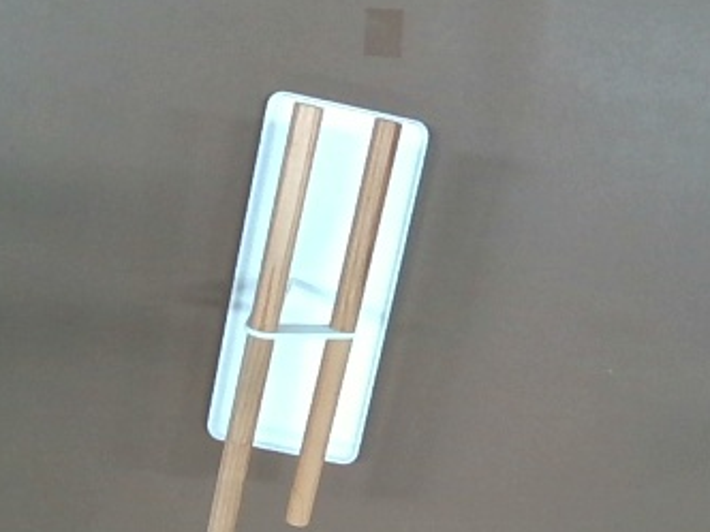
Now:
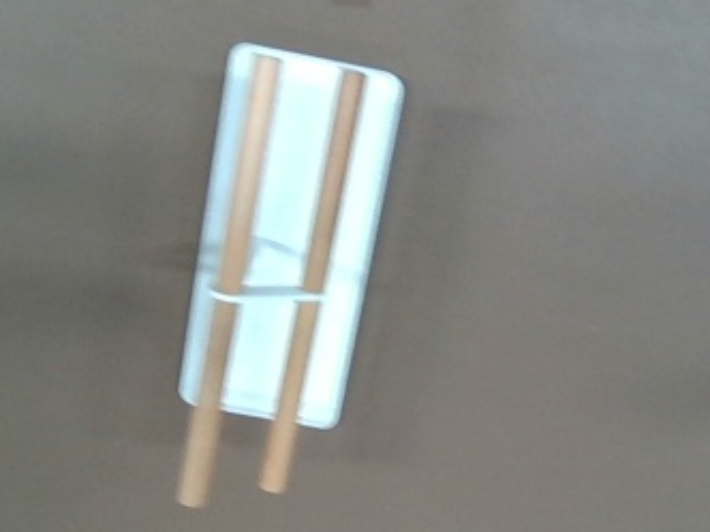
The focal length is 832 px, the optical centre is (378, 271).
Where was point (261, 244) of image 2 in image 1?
[292, 284]
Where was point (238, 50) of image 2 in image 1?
[275, 97]
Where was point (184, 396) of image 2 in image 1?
[212, 430]
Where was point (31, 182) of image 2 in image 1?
[70, 219]
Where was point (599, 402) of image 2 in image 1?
[616, 444]
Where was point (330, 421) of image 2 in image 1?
[352, 458]
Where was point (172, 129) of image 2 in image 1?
[207, 170]
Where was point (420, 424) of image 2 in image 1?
[440, 461]
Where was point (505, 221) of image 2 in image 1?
[527, 265]
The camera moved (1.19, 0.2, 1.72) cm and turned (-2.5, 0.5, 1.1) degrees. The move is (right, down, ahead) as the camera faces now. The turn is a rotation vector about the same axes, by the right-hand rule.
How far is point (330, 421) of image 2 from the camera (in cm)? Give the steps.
Match in image 1: (352, 458)
Lens distortion: small
With the camera's turn undone = (352, 458) rotated by (2.5, -0.5, -1.1) degrees = (348, 421)
Parallax in x = 348 - 330 = 18 px
Pixels from centre = 348 - 378 = -30 px
Depth = (focal length * move right - pixels from centre * move ahead) / parallax = (832 * 1.19 - (-30) * 1.72) / 18 = (990.08 - (-51.6)) / 18 = 1041.68 / 18 = 57.9 cm
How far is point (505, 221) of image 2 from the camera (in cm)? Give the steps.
Match in image 1: (527, 265)
Lens distortion: small
With the camera's turn undone = (527, 265) rotated by (2.5, -0.5, -1.1) degrees = (519, 226)
Parallax in x = 519 - 505 = 14 px
Pixels from centre = 519 - 378 = 141 px
Depth = (focal length * move right - pixels from centre * move ahead) / parallax = (832 * 1.19 - 141 * 1.72) / 14 = (990.08 - 242.52) / 14 = 747.56 / 14 = 53.4 cm
